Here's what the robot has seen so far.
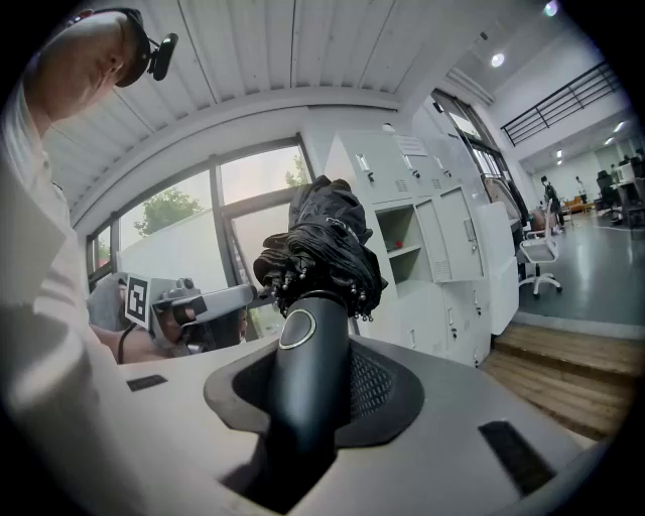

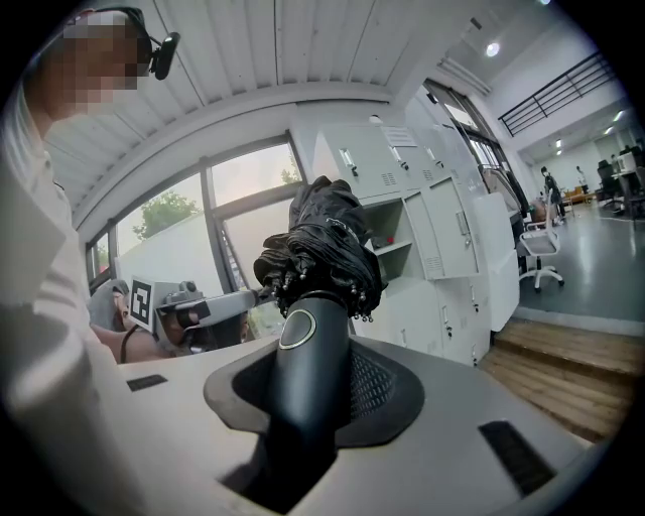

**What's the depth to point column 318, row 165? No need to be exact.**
35 inches.

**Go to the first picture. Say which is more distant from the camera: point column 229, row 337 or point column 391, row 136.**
Point column 391, row 136.

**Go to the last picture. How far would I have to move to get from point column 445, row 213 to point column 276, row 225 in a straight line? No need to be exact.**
51 inches.

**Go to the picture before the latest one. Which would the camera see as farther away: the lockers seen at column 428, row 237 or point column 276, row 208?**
Point column 276, row 208.

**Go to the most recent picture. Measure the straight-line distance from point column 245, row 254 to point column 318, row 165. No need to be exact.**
40 inches.

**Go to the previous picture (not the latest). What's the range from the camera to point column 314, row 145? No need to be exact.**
46 inches.

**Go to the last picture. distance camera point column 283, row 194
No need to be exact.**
52 inches.

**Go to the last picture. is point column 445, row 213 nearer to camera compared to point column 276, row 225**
Yes.

